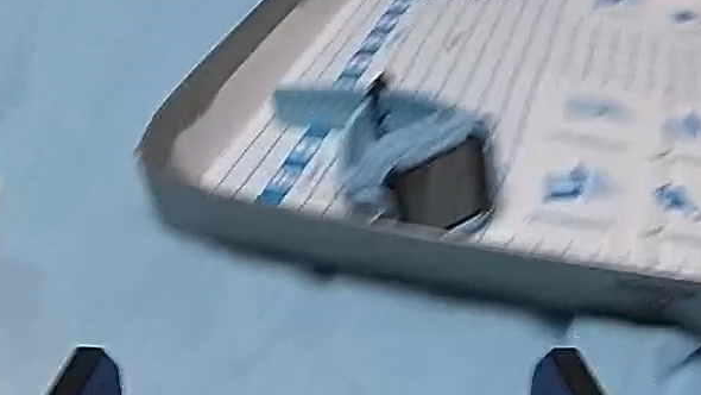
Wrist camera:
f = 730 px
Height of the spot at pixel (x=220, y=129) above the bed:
2cm
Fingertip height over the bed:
5cm
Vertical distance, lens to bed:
14cm
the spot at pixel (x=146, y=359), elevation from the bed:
0cm
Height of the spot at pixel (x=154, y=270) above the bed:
0cm
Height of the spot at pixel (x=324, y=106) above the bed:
3cm
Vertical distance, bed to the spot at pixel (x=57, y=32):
5cm
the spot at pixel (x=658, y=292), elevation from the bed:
2cm
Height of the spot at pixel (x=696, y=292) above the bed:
2cm
